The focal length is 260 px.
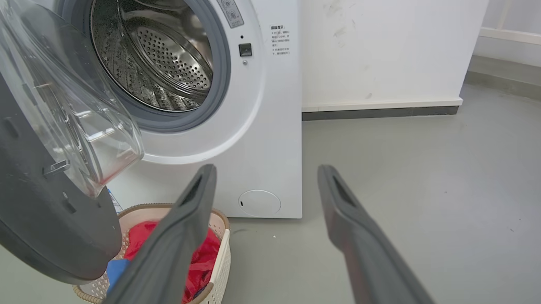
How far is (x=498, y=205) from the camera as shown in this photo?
0.71 meters

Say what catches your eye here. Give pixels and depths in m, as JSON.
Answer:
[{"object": "woven basket", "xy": [222, 248], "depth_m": 0.487}, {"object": "white washing machine", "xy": [269, 128], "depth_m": 0.535}]

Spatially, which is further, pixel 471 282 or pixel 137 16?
pixel 137 16

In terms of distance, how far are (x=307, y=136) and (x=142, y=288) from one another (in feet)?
3.44

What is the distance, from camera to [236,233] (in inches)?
28.10

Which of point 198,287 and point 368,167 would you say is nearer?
point 198,287

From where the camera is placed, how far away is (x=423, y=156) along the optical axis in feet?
3.02

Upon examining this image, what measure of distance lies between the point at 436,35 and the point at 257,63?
83.5 centimetres

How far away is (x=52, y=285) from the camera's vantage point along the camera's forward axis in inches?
24.25

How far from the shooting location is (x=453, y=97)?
108.0 centimetres

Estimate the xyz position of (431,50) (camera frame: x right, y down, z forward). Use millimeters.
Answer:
(609, -385, 980)

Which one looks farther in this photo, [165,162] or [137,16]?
[137,16]

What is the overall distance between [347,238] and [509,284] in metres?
0.73

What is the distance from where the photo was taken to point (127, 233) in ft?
2.01

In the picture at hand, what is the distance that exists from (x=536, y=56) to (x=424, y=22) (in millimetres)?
775

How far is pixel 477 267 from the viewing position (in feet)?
1.92

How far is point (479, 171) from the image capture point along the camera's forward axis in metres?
0.83

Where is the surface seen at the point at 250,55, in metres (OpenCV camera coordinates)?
(-0.037, -0.176, 0.465)
